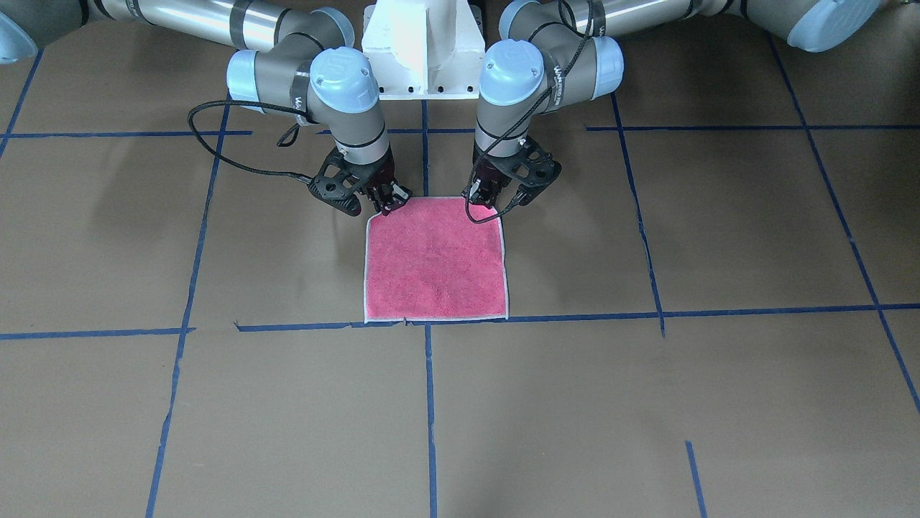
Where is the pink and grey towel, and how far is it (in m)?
(425, 259), 0.884 m
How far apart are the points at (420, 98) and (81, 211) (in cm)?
65.5
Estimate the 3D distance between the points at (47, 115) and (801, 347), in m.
1.451
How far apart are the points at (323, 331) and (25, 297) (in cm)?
49.4
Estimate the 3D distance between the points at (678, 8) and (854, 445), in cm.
73.3
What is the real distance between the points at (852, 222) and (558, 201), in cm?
57.3
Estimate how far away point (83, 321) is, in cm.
81.1
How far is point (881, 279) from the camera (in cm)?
90.5
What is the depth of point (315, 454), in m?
0.746
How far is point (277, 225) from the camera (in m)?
0.891
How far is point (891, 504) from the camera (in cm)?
75.1
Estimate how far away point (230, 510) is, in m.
0.706
